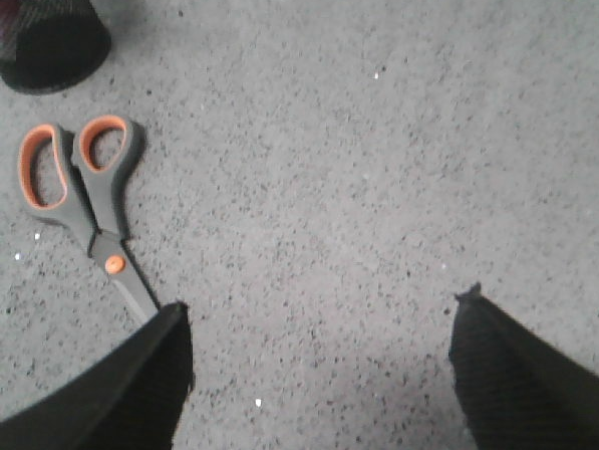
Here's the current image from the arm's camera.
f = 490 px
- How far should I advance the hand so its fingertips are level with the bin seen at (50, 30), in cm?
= 25.7
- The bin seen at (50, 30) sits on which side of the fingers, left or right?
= left
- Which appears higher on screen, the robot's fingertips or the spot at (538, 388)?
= the robot's fingertips
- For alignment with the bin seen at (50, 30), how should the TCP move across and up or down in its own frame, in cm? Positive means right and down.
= [-18.2, -6.1]
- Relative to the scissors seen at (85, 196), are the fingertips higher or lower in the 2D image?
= lower
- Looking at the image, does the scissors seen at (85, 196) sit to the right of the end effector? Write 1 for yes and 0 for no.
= 0
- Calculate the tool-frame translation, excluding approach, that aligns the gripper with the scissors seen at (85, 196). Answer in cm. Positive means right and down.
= [-14.2, 3.2]
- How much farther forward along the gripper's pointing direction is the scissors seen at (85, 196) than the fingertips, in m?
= 0.184
